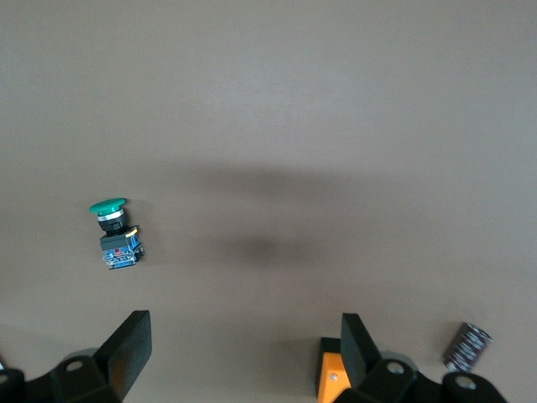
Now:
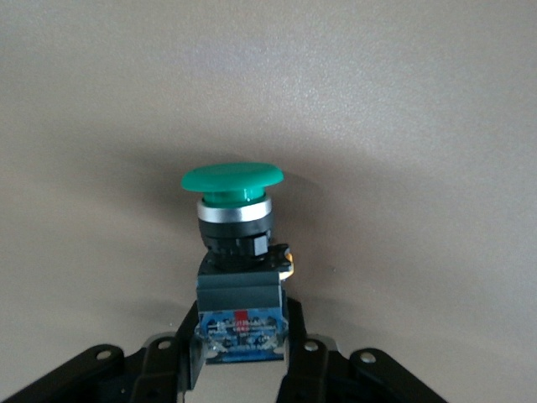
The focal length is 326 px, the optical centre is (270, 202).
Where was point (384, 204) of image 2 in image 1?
[171, 202]
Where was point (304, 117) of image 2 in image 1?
[133, 179]
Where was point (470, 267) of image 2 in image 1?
[209, 217]
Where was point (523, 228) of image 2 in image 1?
[221, 199]
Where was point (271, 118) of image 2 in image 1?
[123, 182]
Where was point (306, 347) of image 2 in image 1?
on the gripper
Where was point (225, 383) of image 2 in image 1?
[139, 286]
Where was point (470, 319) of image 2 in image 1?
[218, 236]
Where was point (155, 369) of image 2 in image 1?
on the gripper
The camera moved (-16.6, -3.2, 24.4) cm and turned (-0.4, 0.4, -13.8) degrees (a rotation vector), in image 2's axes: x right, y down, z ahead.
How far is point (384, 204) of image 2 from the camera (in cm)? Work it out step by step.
Match in image 1: (171, 202)
Lens distortion: small
With the camera's turn undone = (171, 202) rotated by (0.4, -0.4, 13.8) degrees = (172, 176)
Disparity in x = 172 − 384 = -212 px
Pixels from centre = 172 − 270 = -98 px
Depth = (focal length × move right − pixels from centre × move ahead) / disparity = (326 × (-16.6) − (-98) × 24.4) / (-212) = (-5411.6 − (-2391.2)) / (-212) = -3020.4 / (-212) = 14.2 cm
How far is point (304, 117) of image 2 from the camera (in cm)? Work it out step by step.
Match in image 1: (133, 179)
Lens distortion: small
With the camera's turn undone = (133, 179) rotated by (0.4, -0.4, 13.8) degrees = (140, 144)
Disparity in x = 140 − 304 = -164 px
Pixels from centre = 140 − 270 = -130 px
Depth = (focal length × move right − pixels from centre × move ahead) / disparity = (326 × (-16.6) − (-130) × 24.4) / (-164) = (-5411.6 − (-3172)) / (-164) = -2239.6 / (-164) = 13.7 cm
